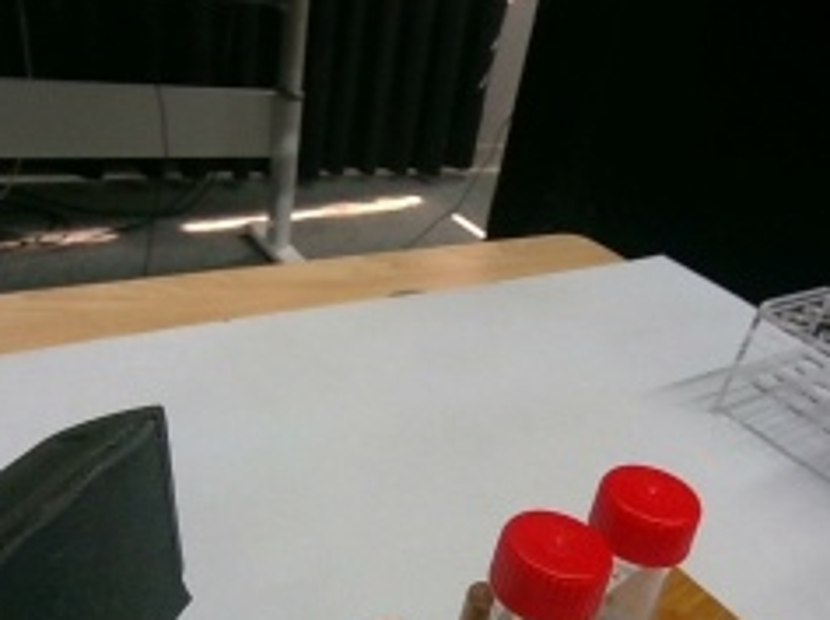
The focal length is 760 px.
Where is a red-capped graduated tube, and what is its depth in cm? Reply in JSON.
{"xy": [555, 558], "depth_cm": 13.2}
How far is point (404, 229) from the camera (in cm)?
224.6
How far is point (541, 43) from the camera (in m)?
1.425
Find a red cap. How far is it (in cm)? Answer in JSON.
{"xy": [646, 506], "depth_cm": 14.8}
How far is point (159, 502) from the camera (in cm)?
8.3
